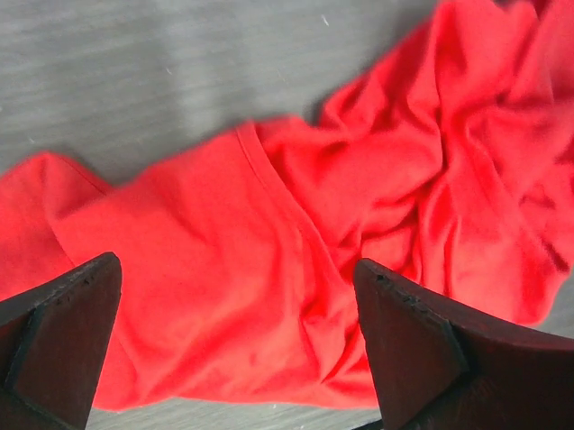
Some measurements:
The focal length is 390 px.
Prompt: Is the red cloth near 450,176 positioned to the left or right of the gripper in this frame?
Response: Right.

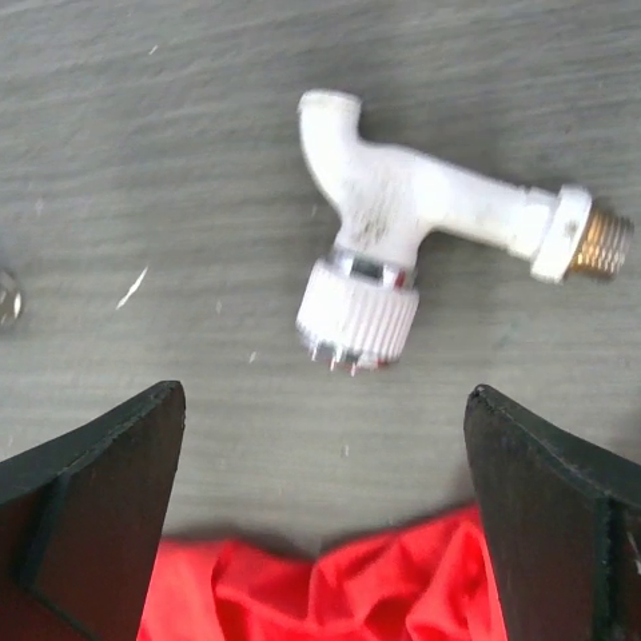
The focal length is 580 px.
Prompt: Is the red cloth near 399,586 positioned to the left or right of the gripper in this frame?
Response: Right.

